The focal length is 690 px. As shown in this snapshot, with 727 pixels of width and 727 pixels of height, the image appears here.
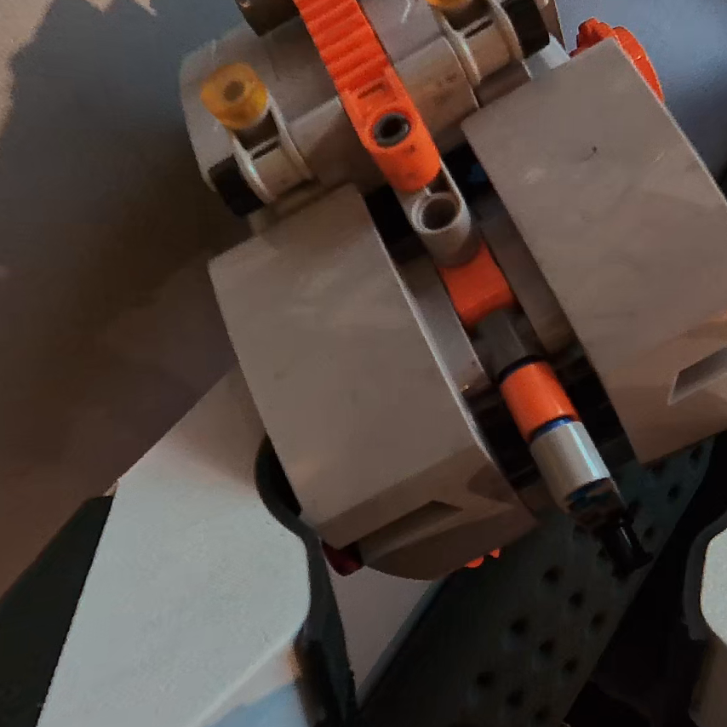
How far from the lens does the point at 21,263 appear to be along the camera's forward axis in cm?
16.0

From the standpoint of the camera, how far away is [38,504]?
0.171 m

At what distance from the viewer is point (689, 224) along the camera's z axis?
77mm

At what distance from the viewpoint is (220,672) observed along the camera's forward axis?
0.234 feet

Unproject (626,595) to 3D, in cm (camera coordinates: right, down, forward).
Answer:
(11.5, 10.1, 27.5)

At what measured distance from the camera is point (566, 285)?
82mm

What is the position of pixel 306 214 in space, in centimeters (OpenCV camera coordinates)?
(-0.6, -2.0, 9.8)

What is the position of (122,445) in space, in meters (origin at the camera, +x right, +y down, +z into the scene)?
(-0.053, 0.020, 0.177)

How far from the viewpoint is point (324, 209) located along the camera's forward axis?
0.097 meters

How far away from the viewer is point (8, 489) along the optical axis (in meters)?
0.168

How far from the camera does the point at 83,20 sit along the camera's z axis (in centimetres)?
15.6

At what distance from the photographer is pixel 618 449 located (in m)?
0.088
